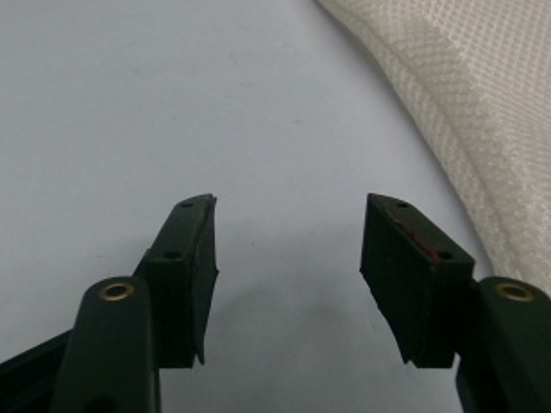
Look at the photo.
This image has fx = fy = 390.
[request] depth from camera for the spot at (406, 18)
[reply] Approx. 184 millimetres
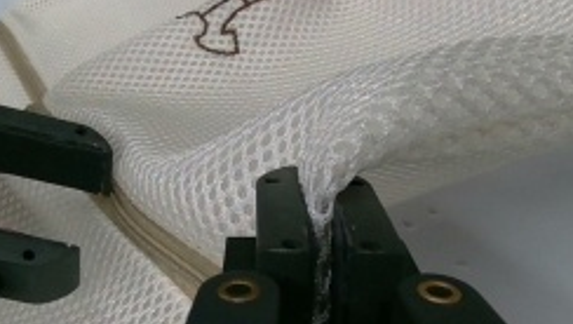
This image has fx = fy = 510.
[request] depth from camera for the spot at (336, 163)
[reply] Approx. 98 millimetres
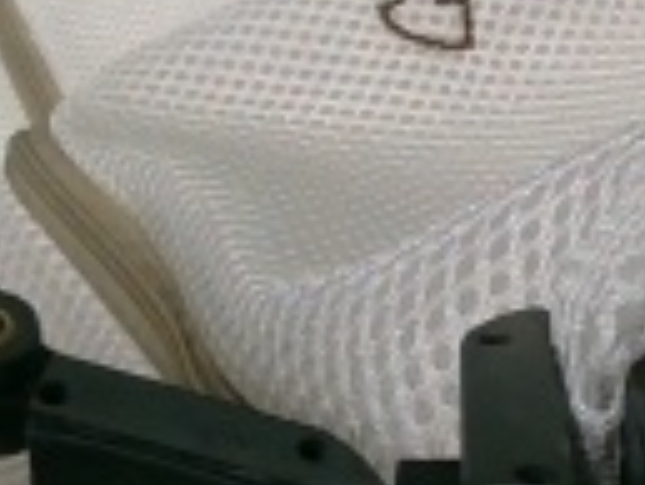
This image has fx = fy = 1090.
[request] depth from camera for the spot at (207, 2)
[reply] Approx. 303 millimetres
